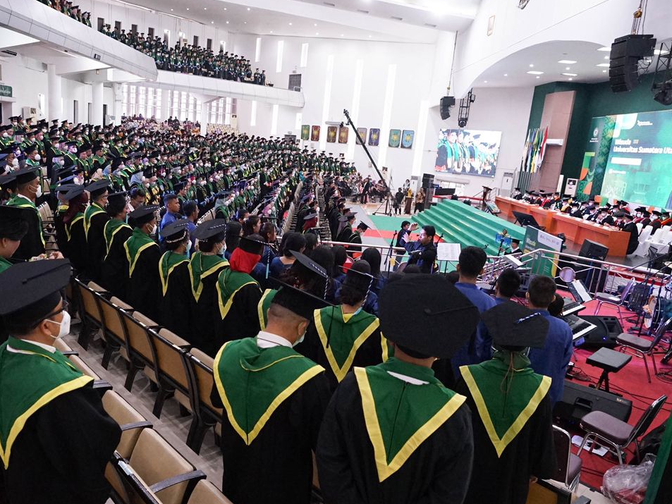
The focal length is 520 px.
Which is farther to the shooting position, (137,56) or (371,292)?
(137,56)

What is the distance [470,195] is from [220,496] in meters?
26.4

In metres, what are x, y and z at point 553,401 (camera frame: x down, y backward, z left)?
(1.07, -3.90, -1.51)

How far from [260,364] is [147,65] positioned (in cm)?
2579

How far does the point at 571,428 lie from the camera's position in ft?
17.3

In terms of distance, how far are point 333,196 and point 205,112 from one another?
1121 inches

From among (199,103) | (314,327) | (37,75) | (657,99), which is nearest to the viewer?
(314,327)

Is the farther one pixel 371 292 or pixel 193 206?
pixel 193 206

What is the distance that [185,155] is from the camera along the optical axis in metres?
20.2

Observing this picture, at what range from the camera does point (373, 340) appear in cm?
305

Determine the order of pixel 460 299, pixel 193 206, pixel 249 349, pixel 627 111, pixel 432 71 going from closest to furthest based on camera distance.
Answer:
1. pixel 460 299
2. pixel 249 349
3. pixel 193 206
4. pixel 627 111
5. pixel 432 71

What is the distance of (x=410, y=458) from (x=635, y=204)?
18.4 metres

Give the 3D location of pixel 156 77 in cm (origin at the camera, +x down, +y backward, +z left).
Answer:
(-929, -2675, 965)

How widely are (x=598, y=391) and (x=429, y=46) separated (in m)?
30.1

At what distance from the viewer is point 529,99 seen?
24.6 meters

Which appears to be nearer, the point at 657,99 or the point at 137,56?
the point at 657,99

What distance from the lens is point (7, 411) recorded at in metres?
1.68

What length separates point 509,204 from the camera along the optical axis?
66.5 ft

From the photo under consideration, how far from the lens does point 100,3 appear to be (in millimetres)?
29862

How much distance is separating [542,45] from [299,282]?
14.2 metres

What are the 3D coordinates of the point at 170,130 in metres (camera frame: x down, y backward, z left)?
(-7.51, -30.90, 10.32)

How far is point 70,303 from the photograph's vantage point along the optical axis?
209 inches

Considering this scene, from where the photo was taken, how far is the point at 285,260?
4630 millimetres
